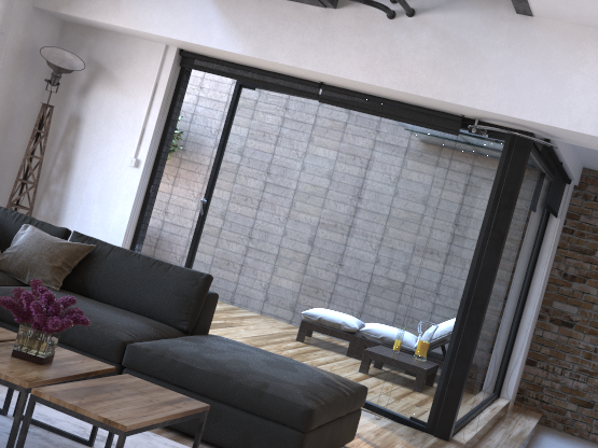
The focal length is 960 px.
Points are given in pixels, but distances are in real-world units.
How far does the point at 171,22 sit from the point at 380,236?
205 centimetres

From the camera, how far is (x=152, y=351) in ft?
15.4

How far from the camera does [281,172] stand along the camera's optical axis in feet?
23.8

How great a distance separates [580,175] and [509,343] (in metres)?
1.73

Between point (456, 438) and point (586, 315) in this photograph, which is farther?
point (586, 315)

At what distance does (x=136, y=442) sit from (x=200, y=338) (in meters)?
1.02

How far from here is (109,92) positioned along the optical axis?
7.00m

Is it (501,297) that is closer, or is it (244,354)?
(244,354)

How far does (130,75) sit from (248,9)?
1186 mm

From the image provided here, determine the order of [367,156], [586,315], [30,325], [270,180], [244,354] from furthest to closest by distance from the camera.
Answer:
1. [586,315]
2. [270,180]
3. [367,156]
4. [244,354]
5. [30,325]

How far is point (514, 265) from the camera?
7.33 meters

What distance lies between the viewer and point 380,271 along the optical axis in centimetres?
662

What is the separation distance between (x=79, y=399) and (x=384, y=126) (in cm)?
384

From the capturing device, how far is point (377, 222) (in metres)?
6.69

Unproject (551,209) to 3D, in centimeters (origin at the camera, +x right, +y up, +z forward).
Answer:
(206, 12, 779)

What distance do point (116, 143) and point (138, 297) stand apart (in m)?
1.84

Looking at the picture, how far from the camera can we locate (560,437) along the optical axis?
8585 mm

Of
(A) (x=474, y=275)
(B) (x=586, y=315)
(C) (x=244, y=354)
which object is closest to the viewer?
(C) (x=244, y=354)

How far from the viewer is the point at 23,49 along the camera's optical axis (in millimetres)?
6830

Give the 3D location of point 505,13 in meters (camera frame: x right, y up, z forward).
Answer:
(1.24, 1.27, 5.68)

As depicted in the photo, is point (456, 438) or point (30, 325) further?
point (456, 438)

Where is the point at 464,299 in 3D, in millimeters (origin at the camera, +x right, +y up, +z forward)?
(1078, -492, 6208)

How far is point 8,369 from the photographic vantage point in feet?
11.7
